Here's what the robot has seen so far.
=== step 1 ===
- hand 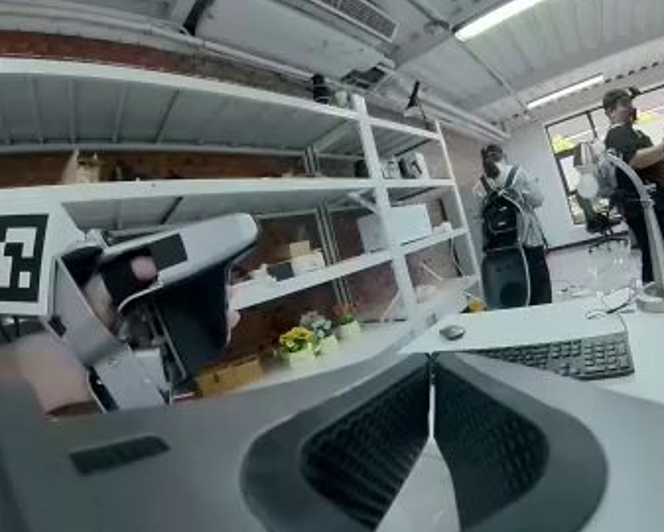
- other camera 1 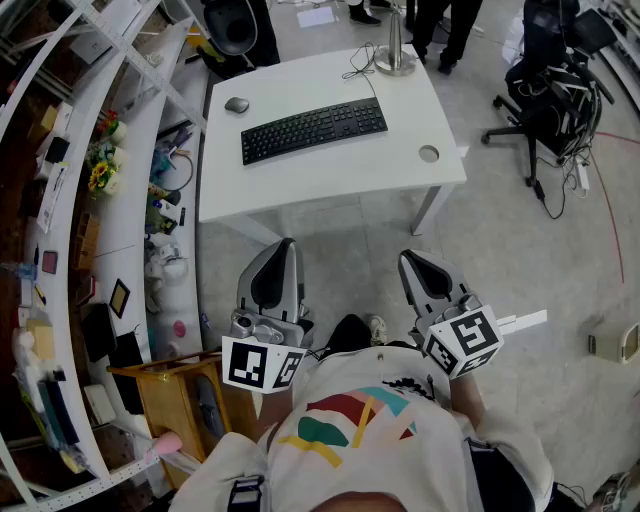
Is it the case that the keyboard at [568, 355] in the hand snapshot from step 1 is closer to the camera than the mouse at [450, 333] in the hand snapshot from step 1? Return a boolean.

True

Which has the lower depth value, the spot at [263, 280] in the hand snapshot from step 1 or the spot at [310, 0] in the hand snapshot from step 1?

The spot at [263, 280] in the hand snapshot from step 1, by the look of it.

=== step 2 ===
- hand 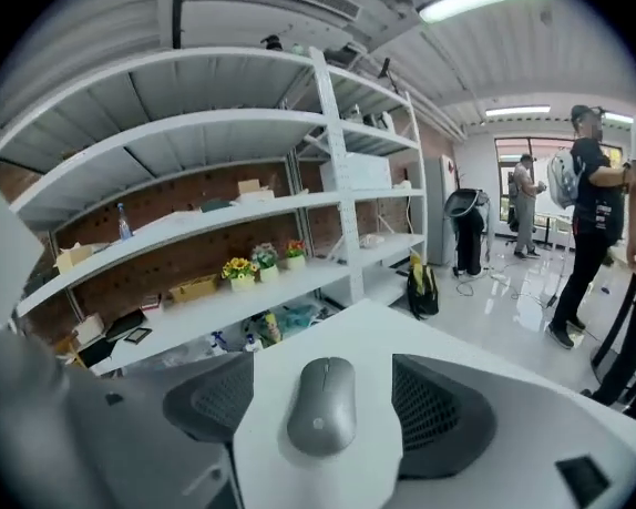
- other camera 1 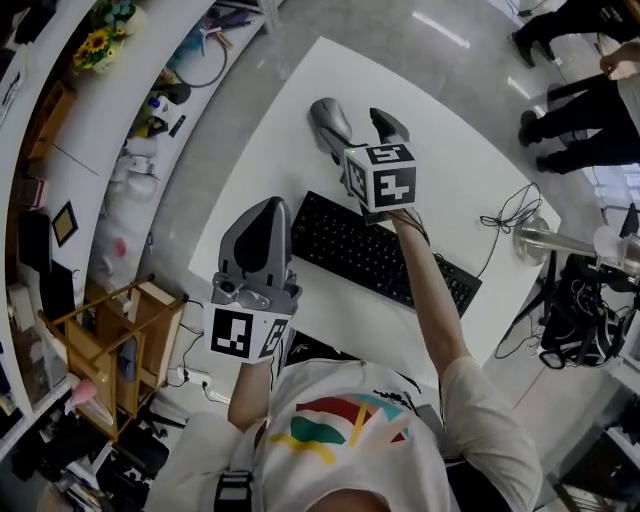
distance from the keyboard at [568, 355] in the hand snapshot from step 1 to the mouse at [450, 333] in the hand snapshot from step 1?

About 1.3 feet.

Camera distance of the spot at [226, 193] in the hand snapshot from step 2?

Approximately 3.8 feet.

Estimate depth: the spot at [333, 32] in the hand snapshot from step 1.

It's 5.7 feet away.

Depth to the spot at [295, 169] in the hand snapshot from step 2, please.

It's about 4.3 feet away.

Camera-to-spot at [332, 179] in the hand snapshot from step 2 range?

About 3.7 feet from the camera.

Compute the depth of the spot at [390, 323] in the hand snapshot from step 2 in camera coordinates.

Maybe 0.8 feet.

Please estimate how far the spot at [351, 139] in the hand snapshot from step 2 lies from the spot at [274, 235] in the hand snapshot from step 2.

It comes to 3.1 feet.

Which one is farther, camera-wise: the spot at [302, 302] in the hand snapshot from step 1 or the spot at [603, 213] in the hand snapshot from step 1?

The spot at [603, 213] in the hand snapshot from step 1 is more distant.

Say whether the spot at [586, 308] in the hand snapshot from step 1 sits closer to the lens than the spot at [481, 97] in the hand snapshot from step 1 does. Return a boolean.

True

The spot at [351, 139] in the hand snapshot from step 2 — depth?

Roughly 3.6 feet.

